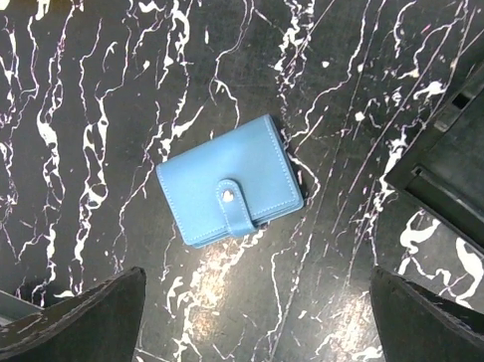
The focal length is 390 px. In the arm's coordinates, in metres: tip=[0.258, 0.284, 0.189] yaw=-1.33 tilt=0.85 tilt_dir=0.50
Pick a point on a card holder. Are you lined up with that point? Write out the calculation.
Card holder: pixel (229, 185)
Going straight down, the gripper lands at: (322, 240)
Gap right in the picture ~ -0.070 m
Gap up in the picture ~ 0.046 m
Picture right, in the arm's axes = (cos(yaw), sin(yaw)) = (cos(-1.33), sin(-1.33)) = (0.238, -0.971)
Picture up, in the arm's axes = (-sin(yaw), cos(yaw)) = (0.971, 0.238)
Move = gap right * picture right + gap up * picture up = -0.070 * (0.238, -0.971) + 0.046 * (0.971, 0.238) = (0.028, 0.079) m
Goal = tip + move = (0.258, 0.284) + (0.028, 0.079) = (0.286, 0.363) m
Distance to move = sqrt(0.028**2 + 0.079**2) = 0.084 m
Lined up (within 0.02 m)? 0.084 >= 0.02, so no
